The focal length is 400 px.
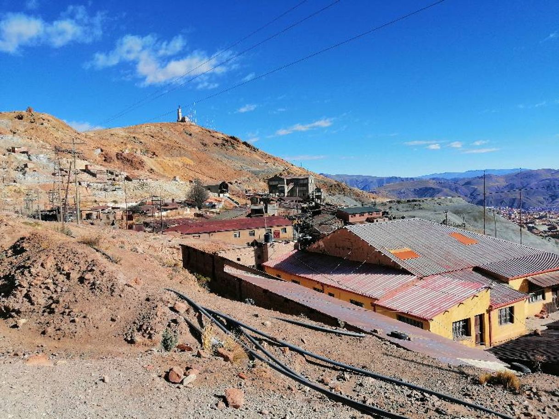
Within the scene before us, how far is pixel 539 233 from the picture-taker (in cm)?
5847

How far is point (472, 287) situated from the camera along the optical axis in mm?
16625

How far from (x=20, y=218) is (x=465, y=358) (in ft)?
70.7

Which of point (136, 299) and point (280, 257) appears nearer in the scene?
point (136, 299)

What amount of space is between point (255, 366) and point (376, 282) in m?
12.9

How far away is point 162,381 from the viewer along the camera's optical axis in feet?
19.8

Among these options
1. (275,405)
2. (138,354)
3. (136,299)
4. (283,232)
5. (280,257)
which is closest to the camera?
(275,405)

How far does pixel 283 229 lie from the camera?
3728cm

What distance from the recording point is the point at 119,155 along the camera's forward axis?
79.1 meters

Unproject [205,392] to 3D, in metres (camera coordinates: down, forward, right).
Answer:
(2.67, 5.84, -1.08)

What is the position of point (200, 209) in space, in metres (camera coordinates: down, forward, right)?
(-0.06, 54.53, -10.74)

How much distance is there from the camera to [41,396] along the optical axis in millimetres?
5395

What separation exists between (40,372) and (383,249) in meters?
17.3

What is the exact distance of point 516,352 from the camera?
11602 mm

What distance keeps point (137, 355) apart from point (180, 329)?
3.73 ft

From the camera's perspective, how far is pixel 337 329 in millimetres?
9742

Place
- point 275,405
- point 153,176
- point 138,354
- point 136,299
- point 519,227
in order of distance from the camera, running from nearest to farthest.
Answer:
1. point 275,405
2. point 138,354
3. point 136,299
4. point 519,227
5. point 153,176

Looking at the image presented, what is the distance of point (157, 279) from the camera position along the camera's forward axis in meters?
11.9

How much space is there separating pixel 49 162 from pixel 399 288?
6008cm

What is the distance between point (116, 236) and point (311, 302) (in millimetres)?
13154

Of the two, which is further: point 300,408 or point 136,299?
point 136,299

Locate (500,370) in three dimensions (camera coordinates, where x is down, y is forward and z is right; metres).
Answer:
(3.45, 8.59, 4.74)

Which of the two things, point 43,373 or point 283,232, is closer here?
point 43,373
